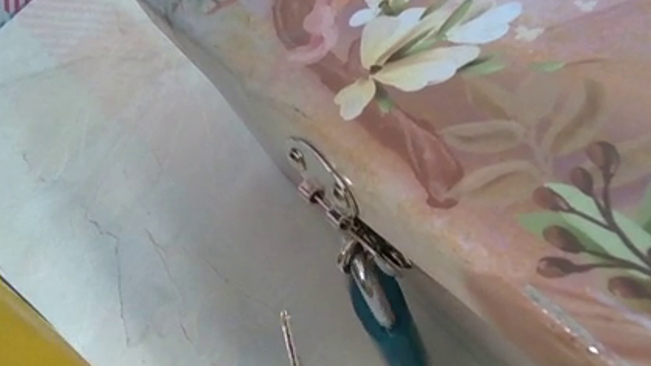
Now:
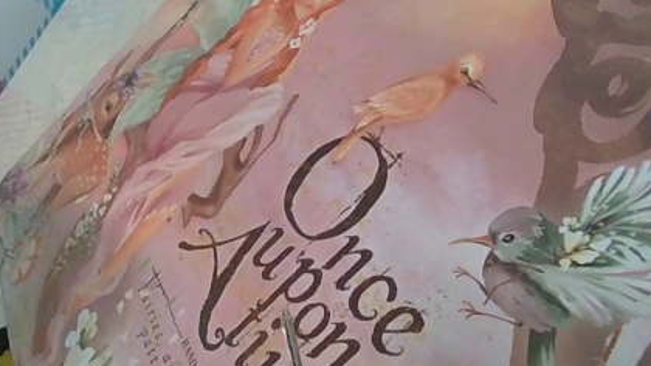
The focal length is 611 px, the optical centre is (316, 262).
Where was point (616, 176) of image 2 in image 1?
out of view
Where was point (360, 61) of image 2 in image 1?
out of view
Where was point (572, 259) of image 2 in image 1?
out of view
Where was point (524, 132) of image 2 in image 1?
out of view
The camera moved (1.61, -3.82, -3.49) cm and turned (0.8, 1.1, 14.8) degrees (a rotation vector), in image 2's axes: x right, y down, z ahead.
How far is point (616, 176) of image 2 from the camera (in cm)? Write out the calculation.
Match in image 1: out of view, so can't triangulate
Depth ≈ 9.8 cm
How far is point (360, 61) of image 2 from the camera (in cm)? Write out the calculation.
Match in image 1: out of view, so can't triangulate
Depth ≈ 14.7 cm
